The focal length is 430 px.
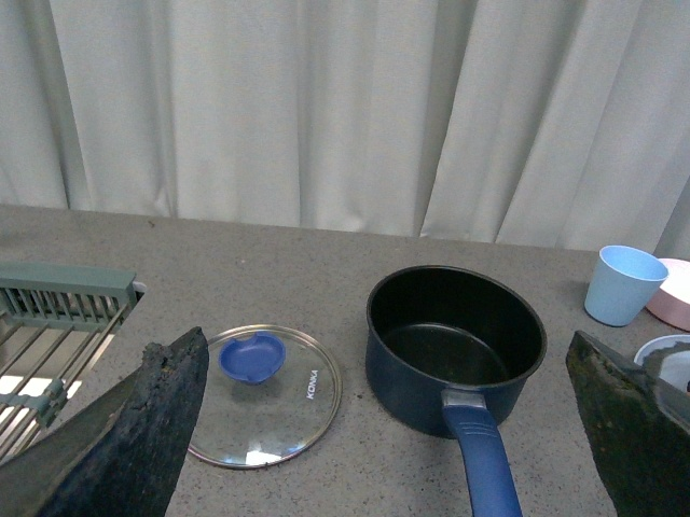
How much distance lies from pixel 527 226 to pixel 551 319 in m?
0.187

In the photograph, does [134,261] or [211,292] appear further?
[134,261]

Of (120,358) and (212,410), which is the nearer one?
(212,410)

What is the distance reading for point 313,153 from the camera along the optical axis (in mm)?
646

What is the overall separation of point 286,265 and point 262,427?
26.9 centimetres

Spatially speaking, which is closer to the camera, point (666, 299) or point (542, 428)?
point (542, 428)

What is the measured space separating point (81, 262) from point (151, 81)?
0.900ft

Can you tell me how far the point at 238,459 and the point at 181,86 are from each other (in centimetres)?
49.0

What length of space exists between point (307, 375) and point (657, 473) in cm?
39.1

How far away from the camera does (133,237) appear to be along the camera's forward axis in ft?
2.156

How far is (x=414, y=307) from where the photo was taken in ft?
1.631

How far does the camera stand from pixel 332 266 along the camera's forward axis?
0.620m

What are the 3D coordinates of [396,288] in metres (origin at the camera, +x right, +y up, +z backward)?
(0.056, -0.025, -0.466)

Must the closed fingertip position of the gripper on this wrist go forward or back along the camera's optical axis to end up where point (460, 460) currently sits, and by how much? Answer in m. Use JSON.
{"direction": "forward", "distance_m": 0.274}

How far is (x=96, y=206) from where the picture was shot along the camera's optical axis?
709mm

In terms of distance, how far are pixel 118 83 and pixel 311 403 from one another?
51.0cm

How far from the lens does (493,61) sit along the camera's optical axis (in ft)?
1.777

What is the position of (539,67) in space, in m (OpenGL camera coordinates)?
(0.259, 0.262, -0.566)

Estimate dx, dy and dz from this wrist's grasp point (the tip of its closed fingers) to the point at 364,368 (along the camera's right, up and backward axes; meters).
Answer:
(0.012, -0.093, -0.358)

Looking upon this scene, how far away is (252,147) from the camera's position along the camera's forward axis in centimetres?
63.2

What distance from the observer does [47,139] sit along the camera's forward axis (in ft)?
2.160

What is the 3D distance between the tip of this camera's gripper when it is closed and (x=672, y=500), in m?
0.057

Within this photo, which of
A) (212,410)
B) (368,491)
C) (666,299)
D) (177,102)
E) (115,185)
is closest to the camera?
(368,491)

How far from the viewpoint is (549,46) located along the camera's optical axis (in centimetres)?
55.2

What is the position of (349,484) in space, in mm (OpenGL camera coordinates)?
(5, -180, -352)

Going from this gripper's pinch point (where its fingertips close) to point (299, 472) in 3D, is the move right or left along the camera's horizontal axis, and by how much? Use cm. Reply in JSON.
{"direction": "left", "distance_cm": 4.8}

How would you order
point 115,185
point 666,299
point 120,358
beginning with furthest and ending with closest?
point 115,185 > point 666,299 > point 120,358
